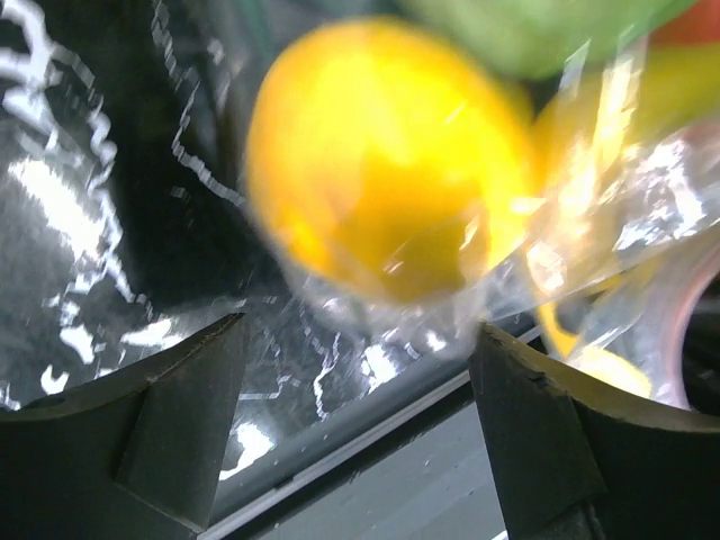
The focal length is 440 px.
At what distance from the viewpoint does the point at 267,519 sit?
21.2 cm

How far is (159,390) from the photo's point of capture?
86 mm

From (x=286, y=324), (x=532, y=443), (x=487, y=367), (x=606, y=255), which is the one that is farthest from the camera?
(x=286, y=324)

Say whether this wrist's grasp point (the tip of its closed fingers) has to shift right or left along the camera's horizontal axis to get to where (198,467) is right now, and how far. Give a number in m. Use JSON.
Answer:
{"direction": "left", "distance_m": 0.038}

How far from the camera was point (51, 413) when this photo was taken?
64 mm

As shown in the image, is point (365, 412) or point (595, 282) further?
point (365, 412)

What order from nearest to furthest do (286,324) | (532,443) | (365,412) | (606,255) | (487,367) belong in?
(532,443), (487,367), (606,255), (286,324), (365,412)

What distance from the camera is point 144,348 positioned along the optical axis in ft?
0.518

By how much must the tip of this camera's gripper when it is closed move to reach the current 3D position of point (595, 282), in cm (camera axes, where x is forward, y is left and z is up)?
(0.9, -8.7, 1.6)

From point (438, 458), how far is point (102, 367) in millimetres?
170

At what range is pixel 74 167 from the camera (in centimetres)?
13.0

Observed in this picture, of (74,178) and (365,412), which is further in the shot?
(365,412)

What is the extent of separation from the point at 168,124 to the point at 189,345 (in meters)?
0.071

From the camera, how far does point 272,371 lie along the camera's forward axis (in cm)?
18.1

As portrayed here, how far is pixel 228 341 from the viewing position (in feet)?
0.425

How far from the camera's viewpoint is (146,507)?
82 millimetres

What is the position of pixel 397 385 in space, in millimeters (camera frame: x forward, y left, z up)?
(209, -17, -53)

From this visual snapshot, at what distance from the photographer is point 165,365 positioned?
0.316ft

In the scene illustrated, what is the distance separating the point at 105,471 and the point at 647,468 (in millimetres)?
78

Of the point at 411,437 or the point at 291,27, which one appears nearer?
the point at 291,27

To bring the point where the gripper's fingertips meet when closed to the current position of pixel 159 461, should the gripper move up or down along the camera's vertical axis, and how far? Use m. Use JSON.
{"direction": "down", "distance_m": 0.018}

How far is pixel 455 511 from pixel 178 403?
0.220 m

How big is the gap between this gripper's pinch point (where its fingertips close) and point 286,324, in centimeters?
3.8

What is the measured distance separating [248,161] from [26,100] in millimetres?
62

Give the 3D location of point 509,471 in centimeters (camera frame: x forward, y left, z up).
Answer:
(10.6, -3.6, -4.8)

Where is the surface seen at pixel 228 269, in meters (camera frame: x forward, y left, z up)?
(0.159, 0.048, 0.002)
